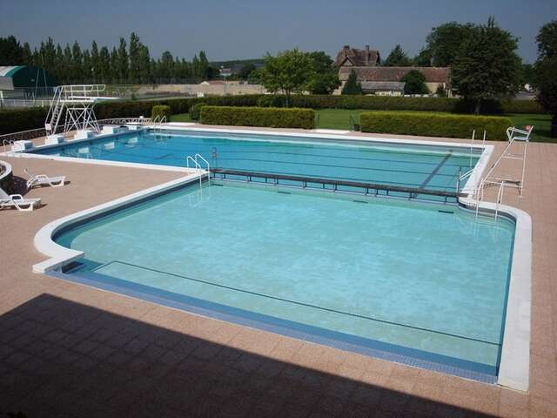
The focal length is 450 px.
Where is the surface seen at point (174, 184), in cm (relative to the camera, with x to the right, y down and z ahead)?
(-282, -67, 1220)

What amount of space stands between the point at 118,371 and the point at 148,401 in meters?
0.62

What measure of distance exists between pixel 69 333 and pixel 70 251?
265cm

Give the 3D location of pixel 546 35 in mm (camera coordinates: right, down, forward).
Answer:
(47007, -30398, 78750)

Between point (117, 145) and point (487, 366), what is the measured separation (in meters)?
19.1

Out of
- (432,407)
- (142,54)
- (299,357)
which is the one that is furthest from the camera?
(142,54)

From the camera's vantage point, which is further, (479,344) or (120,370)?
(479,344)

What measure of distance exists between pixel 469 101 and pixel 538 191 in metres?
24.2

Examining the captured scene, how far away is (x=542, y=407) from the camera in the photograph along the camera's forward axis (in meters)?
3.98

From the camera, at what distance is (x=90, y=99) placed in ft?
66.7

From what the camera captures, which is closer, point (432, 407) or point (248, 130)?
point (432, 407)

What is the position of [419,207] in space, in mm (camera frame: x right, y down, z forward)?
(3515, -32, 11180)

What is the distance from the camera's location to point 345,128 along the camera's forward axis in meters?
24.3

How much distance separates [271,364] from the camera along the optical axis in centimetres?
457

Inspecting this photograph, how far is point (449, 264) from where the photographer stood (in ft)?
26.2

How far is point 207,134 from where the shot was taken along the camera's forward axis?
23.3 m

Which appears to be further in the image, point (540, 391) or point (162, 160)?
point (162, 160)

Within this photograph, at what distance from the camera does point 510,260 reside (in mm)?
8023

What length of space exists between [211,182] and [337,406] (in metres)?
10.1

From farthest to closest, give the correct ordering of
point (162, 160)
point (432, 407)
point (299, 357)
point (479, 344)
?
point (162, 160), point (479, 344), point (299, 357), point (432, 407)

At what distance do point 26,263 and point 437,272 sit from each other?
264 inches

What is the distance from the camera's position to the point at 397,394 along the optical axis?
162 inches

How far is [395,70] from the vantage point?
6288 centimetres
